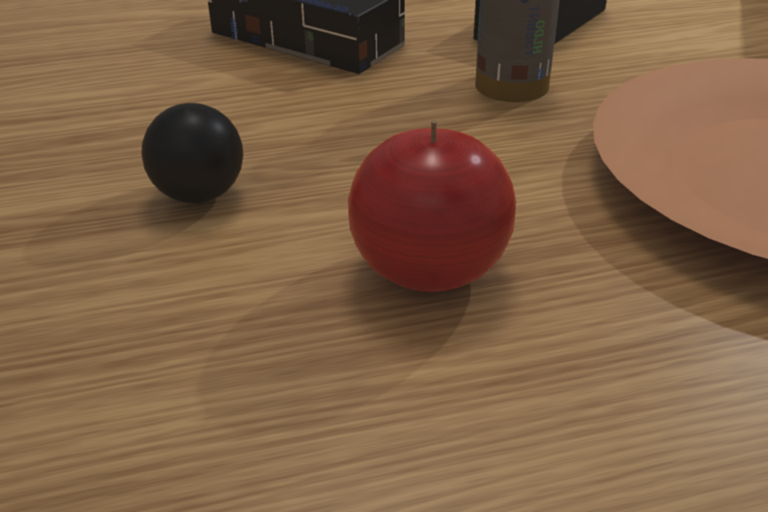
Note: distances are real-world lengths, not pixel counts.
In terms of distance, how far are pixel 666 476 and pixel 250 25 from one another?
18.90 inches

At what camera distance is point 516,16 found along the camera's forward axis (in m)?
0.56

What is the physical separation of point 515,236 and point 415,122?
14.2 cm

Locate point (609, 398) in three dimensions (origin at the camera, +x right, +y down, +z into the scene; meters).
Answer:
(0.098, 0.062, 0.371)

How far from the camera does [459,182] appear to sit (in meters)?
0.38

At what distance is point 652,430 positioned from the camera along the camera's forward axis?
1.170 feet

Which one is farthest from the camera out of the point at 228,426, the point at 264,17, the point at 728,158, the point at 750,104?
the point at 264,17

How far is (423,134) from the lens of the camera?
1.333ft

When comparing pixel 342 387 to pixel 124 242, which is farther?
pixel 124 242

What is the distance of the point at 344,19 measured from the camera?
616 mm

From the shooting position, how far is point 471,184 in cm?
38.6

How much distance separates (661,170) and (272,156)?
238mm

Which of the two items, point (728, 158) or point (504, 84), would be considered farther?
point (504, 84)

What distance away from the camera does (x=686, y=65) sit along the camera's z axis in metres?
0.59

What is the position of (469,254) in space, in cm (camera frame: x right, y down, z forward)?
(3.9, -0.1, 39.1)

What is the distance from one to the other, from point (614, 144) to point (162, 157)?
26.2cm

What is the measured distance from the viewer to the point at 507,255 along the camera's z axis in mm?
454
